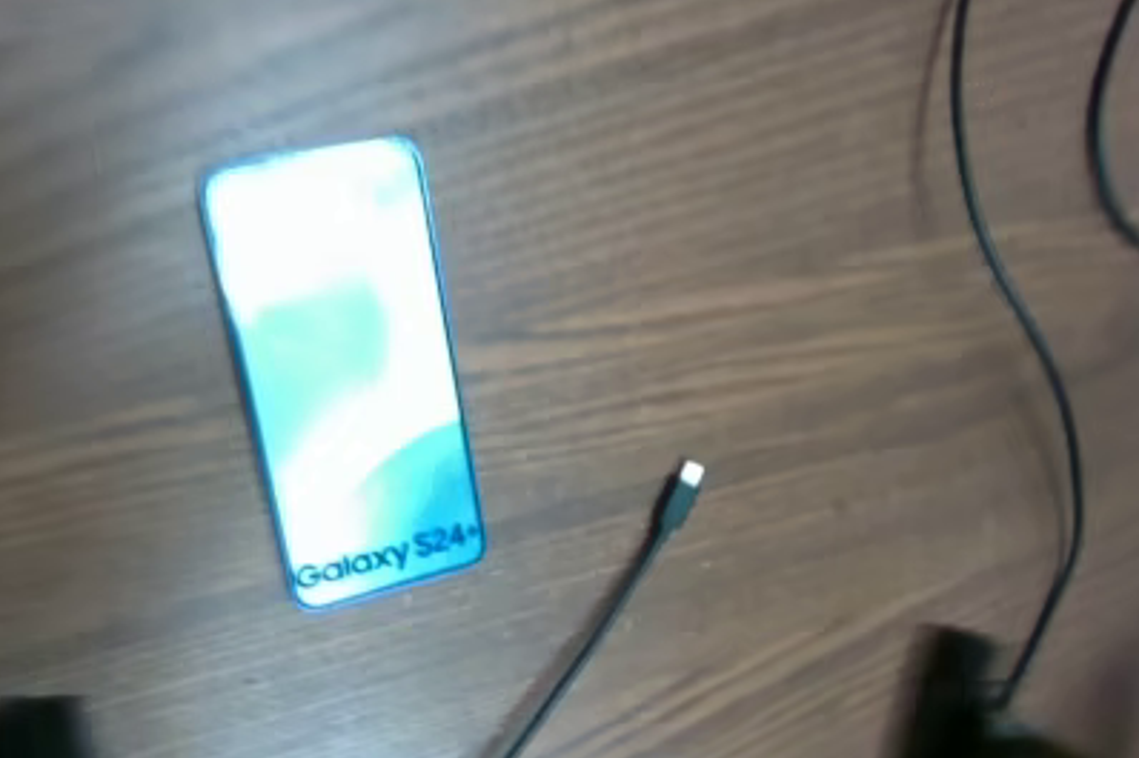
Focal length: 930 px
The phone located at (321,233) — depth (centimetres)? approximately 32.1 centimeters
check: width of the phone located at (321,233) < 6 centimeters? no
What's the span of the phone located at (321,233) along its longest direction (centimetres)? approximately 16.0 centimeters
